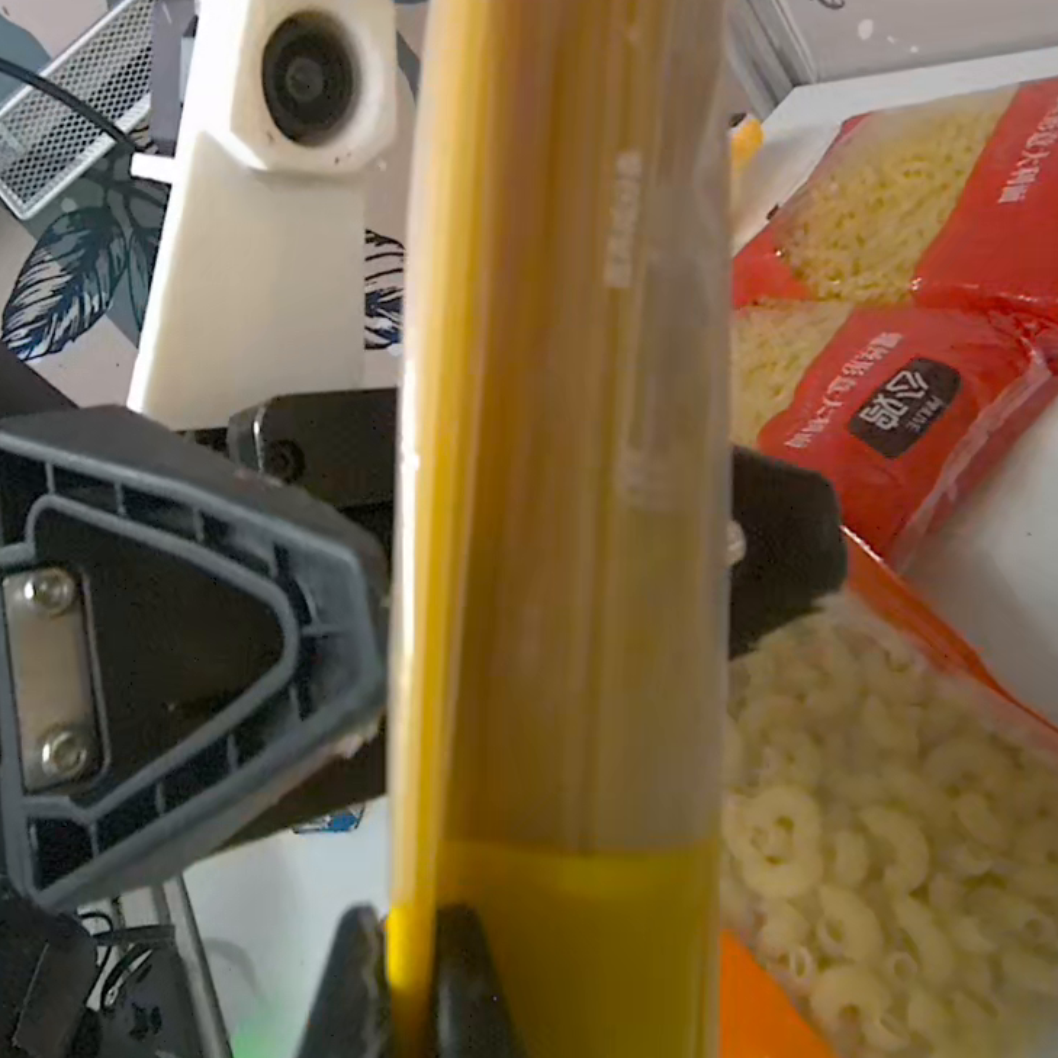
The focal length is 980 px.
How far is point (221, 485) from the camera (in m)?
0.121
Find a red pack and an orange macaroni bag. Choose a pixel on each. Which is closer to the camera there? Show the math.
Red pack: pixel (913, 399), depth ≈ 41.0 cm
Orange macaroni bag: pixel (1000, 201), depth ≈ 46.8 cm
Compare the depths: 41.0 < 46.8
Answer: red pack
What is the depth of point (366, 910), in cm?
9.1
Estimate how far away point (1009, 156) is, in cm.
48.1
